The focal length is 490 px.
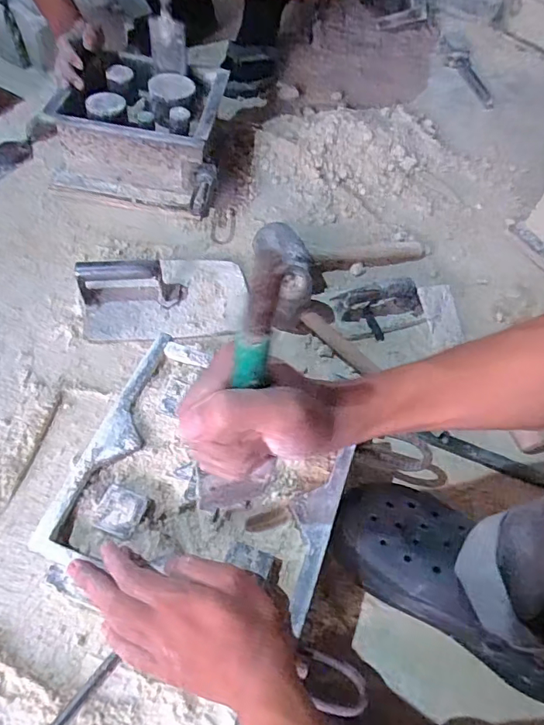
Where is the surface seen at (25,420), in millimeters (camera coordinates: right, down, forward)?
(-290, 69, 573)

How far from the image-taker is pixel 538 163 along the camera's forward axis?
1011 millimetres

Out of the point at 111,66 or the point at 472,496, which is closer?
the point at 472,496

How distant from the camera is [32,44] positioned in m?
0.94

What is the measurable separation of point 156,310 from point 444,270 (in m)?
0.48

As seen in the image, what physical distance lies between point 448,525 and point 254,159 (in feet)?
2.25

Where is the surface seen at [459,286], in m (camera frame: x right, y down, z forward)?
(0.316, -0.128, 0.820)

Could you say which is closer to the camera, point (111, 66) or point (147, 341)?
point (147, 341)

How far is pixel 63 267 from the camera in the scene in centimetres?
71.2

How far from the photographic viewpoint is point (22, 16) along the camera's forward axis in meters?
0.91

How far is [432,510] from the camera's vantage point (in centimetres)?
50.6

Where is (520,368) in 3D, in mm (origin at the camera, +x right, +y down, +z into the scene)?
(153, 4, 300)

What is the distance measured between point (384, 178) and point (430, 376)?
0.71 m

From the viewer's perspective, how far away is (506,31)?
4.228 ft

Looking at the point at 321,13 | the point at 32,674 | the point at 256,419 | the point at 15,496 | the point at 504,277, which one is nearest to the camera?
the point at 256,419

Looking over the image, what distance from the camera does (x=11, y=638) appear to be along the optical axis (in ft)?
1.53

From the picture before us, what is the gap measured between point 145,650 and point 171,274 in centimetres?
49.8

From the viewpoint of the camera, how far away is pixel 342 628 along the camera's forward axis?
19.27 inches

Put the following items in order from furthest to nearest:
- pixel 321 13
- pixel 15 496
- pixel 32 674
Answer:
pixel 321 13 → pixel 15 496 → pixel 32 674

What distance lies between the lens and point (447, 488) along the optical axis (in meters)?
0.59

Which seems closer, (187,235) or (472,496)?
(472,496)

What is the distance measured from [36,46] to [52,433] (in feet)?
2.62

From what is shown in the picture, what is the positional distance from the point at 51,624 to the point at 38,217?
57.6 cm
